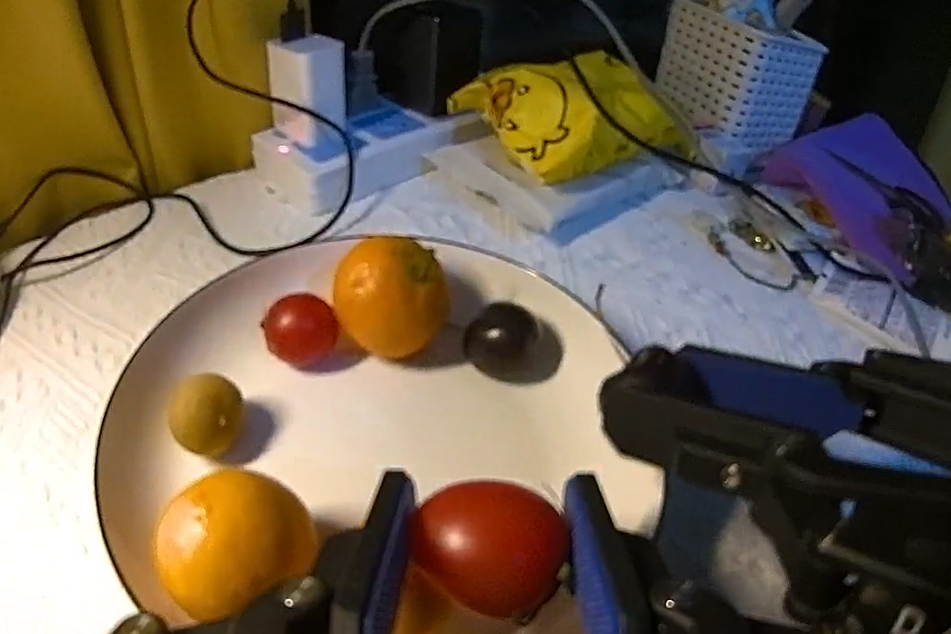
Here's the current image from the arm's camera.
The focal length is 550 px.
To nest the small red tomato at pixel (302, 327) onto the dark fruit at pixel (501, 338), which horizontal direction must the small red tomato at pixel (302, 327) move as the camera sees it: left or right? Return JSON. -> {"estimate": "right"}
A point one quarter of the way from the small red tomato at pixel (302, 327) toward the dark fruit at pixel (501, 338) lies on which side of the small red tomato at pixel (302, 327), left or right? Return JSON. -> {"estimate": "right"}
